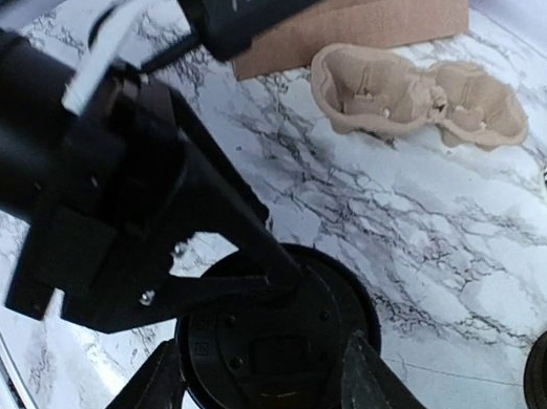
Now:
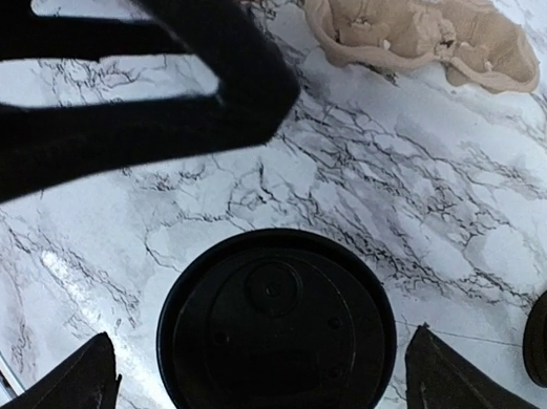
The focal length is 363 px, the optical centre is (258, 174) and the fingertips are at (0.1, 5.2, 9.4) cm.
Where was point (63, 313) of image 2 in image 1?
[84, 342]
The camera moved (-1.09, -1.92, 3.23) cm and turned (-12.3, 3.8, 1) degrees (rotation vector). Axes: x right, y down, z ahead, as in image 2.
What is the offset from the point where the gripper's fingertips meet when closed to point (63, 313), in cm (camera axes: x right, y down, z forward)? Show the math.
Same point in image 1: (84, 342)
Lens distortion: too large to triangulate
Estimated depth: about 22.0 cm
Right of the camera: about -13.9 cm
Down from the camera: about 9.9 cm
Offset = (right, down, depth) - fingertips = (-13.9, 9.9, 22.0) - (0.1, 5.2, 9.4) = (-14.0, 4.7, 12.6) cm
Between the fingers? no
